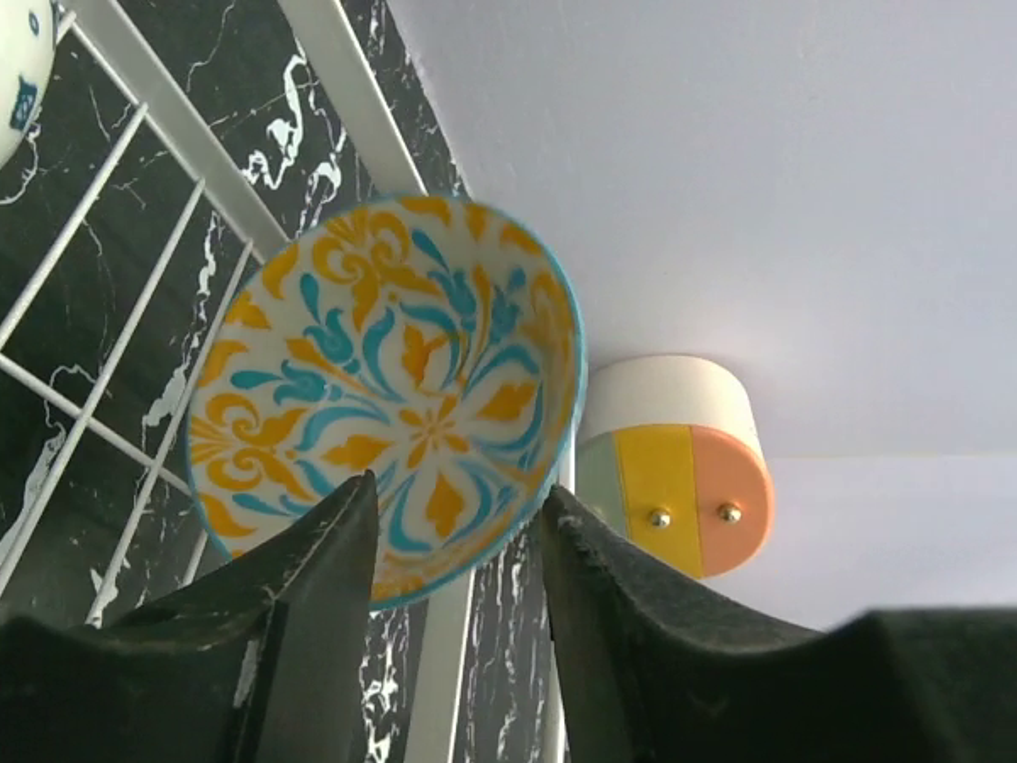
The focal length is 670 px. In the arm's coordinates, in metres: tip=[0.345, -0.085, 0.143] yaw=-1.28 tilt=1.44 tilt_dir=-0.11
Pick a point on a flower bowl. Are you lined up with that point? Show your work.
Flower bowl: pixel (405, 348)
Spot straight below the gripper: (28, 514)
Error right in the picture ≈ 0.041 m
Error up in the picture ≈ 0.054 m
Picture right, in the arm's axes = (cos(yaw), sin(yaw)) = (cos(-1.28), sin(-1.28)) = (0.287, -0.958)
Picture up, in the arm's axes = (-sin(yaw), cos(yaw)) = (0.958, 0.287)
Move = error right × picture right + error up × picture up = 0.041 × (0.287, -0.958) + 0.054 × (0.958, 0.287) = (0.063, -0.024) m
Target = tip + move = (0.345, -0.085) + (0.063, -0.024) = (0.408, -0.109) m
Length of the move = √(0.063² + (-0.024)²) = 0.067 m
Lined up (within 0.02 m)? 0.067 ≥ 0.02, so no
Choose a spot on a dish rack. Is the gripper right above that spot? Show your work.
Dish rack: pixel (100, 26)
Spot straight below the gripper: (28, 514)
Error right in the picture ≈ -0.045 m (measured parallel to the ground, though from here the point appears right of the landing spot)
Error up in the picture ≈ 0.114 m
Picture right, in the arm's axes = (cos(yaw), sin(yaw)) = (cos(-1.28), sin(-1.28)) = (0.287, -0.958)
Picture up, in the arm's axes = (-sin(yaw), cos(yaw)) = (0.958, 0.287)
Move = error right × picture right + error up × picture up = -0.045 × (0.287, -0.958) + 0.114 × (0.958, 0.287) = (0.096, 0.076) m
Target = tip + move = (0.345, -0.085) + (0.096, 0.076) = (0.441, -0.009) m
Length of the move = √(0.096² + 0.076²) = 0.122 m
Lined up (within 0.02 m)? 0.122 ≥ 0.02, so no
